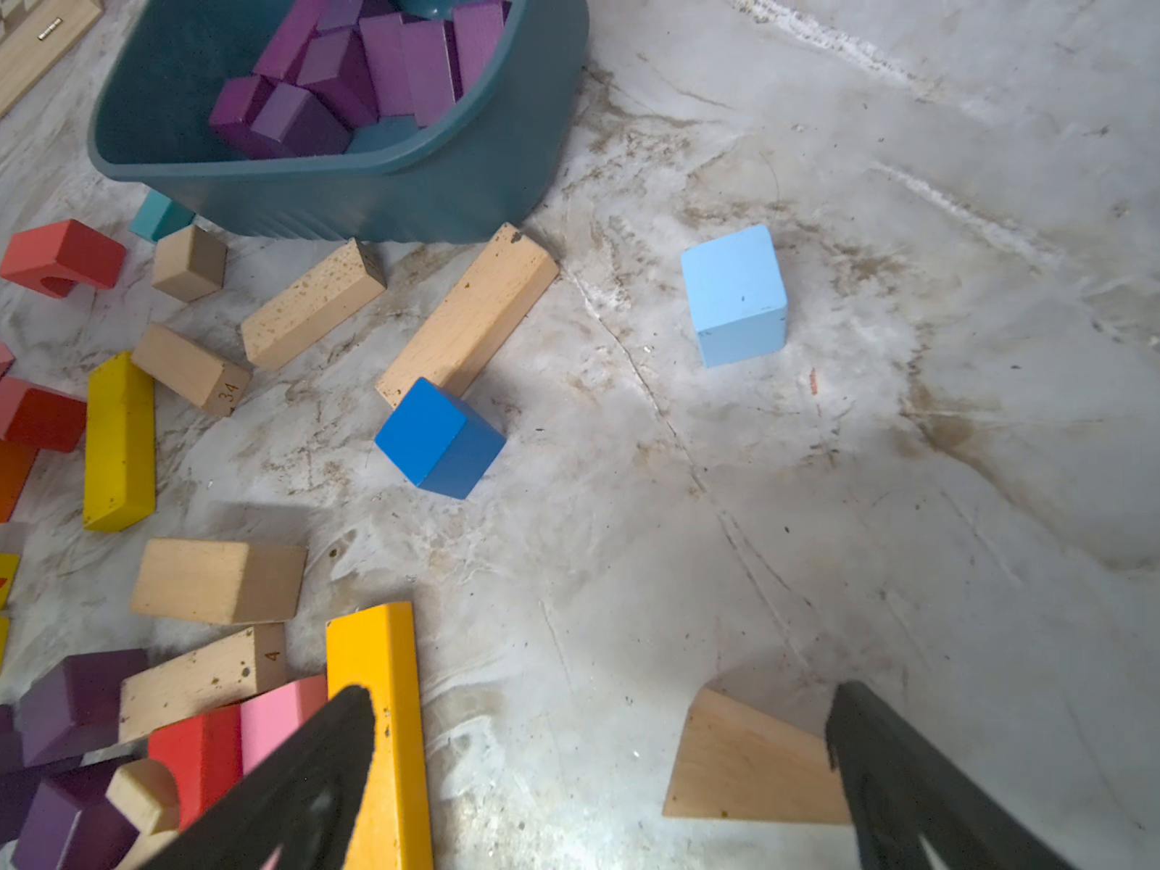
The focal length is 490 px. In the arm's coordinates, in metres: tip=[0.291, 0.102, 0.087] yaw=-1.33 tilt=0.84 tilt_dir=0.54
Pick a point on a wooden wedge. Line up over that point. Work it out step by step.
Wooden wedge: pixel (746, 760)
Where the gripper would land: (674, 670)
Gap right in the image ~ 0.023 m
Gap up in the image ~ -0.016 m
Image right, in the arm's axes = (cos(yaw), sin(yaw)) = (cos(-1.33), sin(-1.33)) = (0.238, -0.971)
Image up, in the arm's axes = (-sin(yaw), cos(yaw)) = (0.971, 0.238)
Move = gap right * image right + gap up * image up = 0.023 * (0.238, -0.971) + (-0.016) * (0.971, 0.238) = (-0.010, -0.026) m
New position = tip + move = (0.291, 0.102) + (-0.010, -0.026) = (0.281, 0.076) m
Length of the move = sqrt((-0.010)**2 + (-0.026)**2) = 0.028 m
Lined up to begin with (within 0.02 m)? 0.028 >= 0.02, so no
